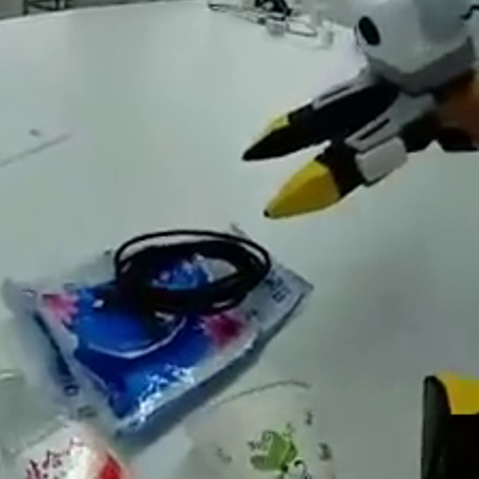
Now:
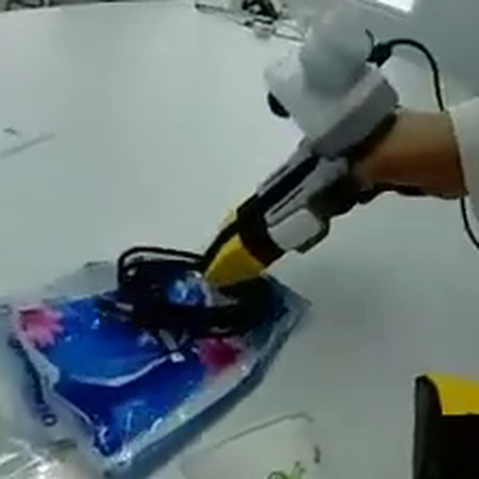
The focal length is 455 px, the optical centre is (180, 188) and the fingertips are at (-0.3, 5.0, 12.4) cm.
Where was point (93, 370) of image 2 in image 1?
[109, 344]
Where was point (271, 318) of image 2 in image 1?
[274, 298]
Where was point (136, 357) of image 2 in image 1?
[147, 334]
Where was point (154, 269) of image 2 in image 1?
[162, 255]
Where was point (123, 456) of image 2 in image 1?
[134, 418]
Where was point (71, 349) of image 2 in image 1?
[90, 326]
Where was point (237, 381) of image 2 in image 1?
[239, 352]
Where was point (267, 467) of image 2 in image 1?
[261, 426]
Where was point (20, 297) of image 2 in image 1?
[43, 282]
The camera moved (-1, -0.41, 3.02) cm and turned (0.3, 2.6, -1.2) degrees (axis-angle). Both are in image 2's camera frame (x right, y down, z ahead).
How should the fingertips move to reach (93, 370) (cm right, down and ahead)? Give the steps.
Match in image 1: (109, 344)
Lens distortion: too large to triangulate
Depth ≈ 22.8 cm
Right of the camera ≈ -4.7 cm
Down from the camera ≈ 9.8 cm
Offset = (right, down, depth) − fingertips = (-4.7, 9.8, 22.8) − (-0.3, 5.0, 12.4) = (-4.4, 4.8, 10.4) cm
Would closing now pinch that exact spot? no
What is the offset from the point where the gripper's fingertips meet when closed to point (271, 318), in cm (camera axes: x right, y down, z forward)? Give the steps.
Match in image 1: (274, 298)
Lens distortion: small
Without the rotation = (274, 298) rotated by (-0.3, -2.6, 1.2) degrees = (250, 301)
Parallax in x = 250 − 271 = -21 px
Pixels from centre = 250 − 180 = 70 px
Depth = (focal length × move right − pixels from centre × move ahead) ÷ parallax = (455 × (-1) − 70 × 3.02) ÷ (-21) = (-455 − 211.4) ÷ (-21) = -666.4 ÷ (-21) = 31.7 cm
Right of the camera ≈ 6.6 cm
Down from the camera ≈ 9.5 cm
Offset = (right, down, depth) − fingertips = (6.6, 9.5, 31.7) − (-0.3, 5.0, 12.4) = (6.9, 4.5, 19.3) cm
Would closing now pinch that exact spot? no
